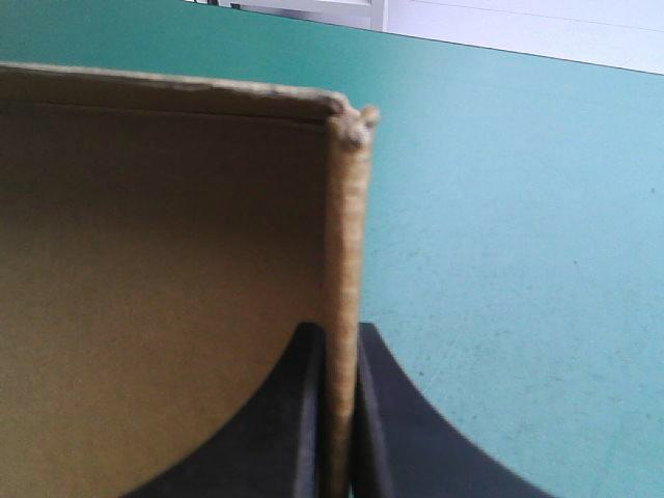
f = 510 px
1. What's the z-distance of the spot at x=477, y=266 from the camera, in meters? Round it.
Around 0.30 meters.
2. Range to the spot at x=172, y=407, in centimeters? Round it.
Around 14 centimeters.
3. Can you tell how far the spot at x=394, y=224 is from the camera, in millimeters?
Around 321 millimeters.
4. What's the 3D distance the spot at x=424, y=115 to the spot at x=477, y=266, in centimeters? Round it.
Around 14 centimeters.
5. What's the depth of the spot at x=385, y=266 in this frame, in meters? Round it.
Around 0.30 meters.
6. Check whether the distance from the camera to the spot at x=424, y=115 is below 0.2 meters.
Nope.
